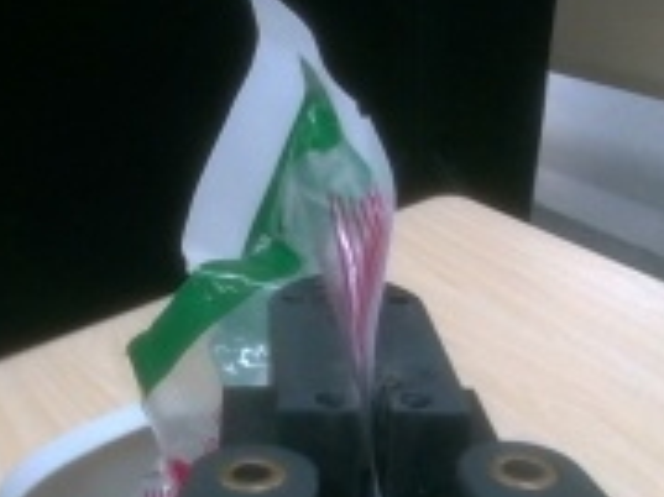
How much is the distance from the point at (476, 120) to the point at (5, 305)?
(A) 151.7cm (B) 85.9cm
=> B
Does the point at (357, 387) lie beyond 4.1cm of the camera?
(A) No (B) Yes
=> B
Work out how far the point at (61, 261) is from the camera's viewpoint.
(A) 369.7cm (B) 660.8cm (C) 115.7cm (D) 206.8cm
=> C
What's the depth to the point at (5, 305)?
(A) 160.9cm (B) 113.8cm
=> B
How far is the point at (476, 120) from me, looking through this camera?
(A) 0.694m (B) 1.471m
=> B
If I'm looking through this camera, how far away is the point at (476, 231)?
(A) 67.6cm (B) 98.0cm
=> A
